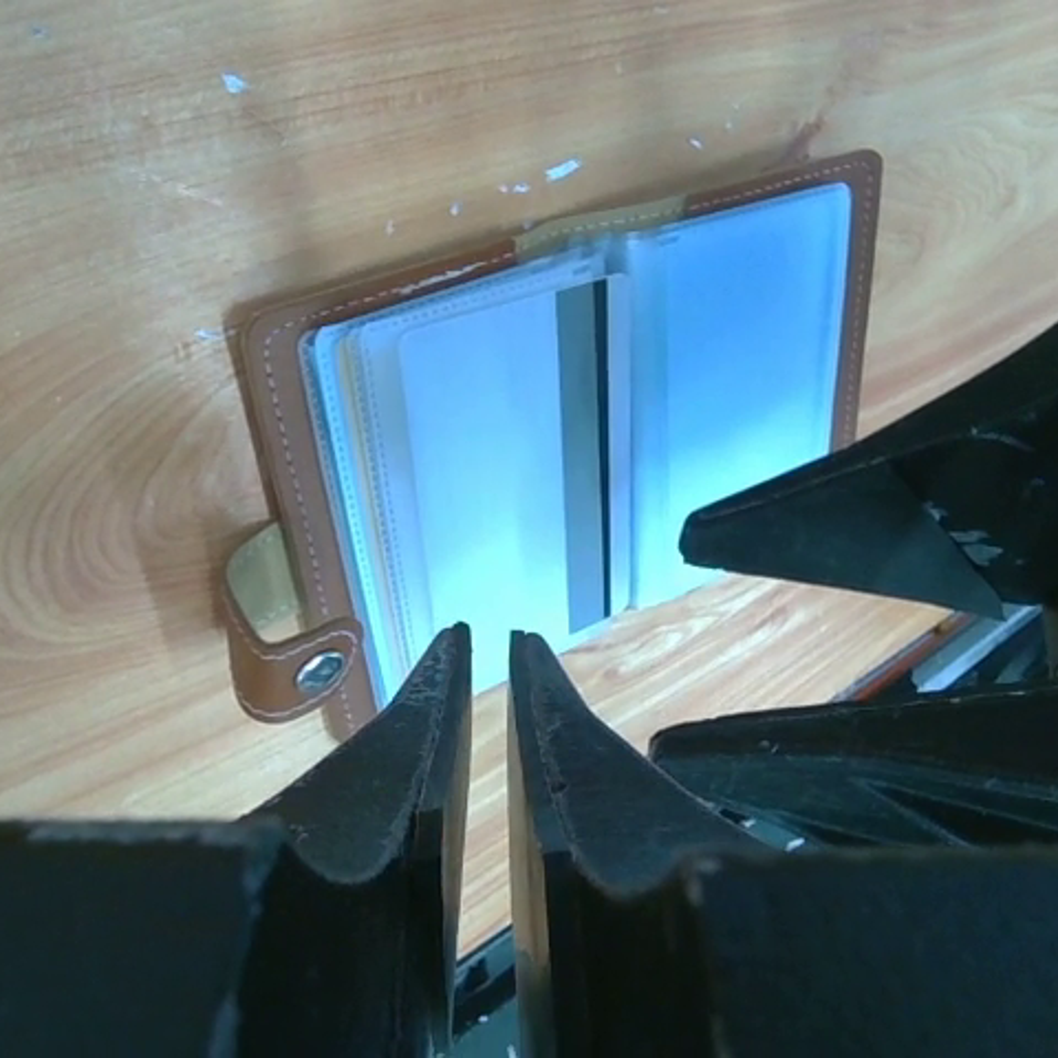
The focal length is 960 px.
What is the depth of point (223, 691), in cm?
19.2
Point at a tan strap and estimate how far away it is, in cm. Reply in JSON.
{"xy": [296, 671], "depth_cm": 16.6}
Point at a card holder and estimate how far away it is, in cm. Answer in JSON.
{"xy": [483, 483], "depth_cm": 19.8}
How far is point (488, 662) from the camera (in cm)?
22.3
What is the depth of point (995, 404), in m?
0.17
